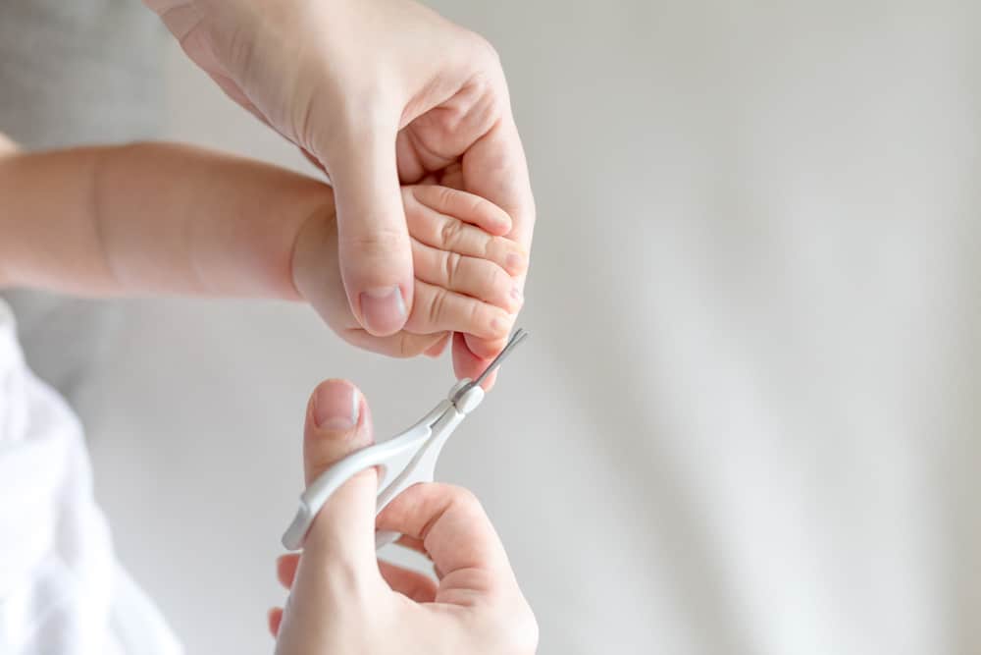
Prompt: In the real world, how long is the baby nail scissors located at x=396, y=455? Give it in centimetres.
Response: 9.0 cm

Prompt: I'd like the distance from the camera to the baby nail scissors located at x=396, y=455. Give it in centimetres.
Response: 42.2 cm

